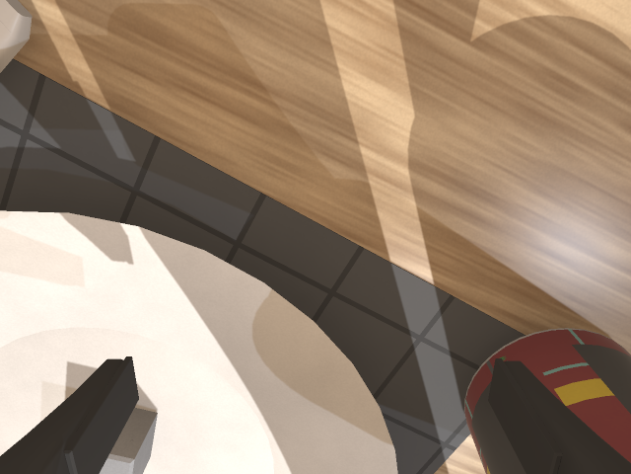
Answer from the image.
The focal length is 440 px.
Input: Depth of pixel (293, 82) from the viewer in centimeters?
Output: Seen from the camera, pixel (293, 82) lies at a depth of 13.7 cm.
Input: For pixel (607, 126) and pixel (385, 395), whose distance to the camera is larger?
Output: In this photo, of pixel (607, 126) and pixel (385, 395), the more distant one is pixel (385, 395).
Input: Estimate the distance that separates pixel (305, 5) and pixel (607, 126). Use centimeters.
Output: Going straight from pixel (305, 5) to pixel (607, 126) covers 10.1 cm.
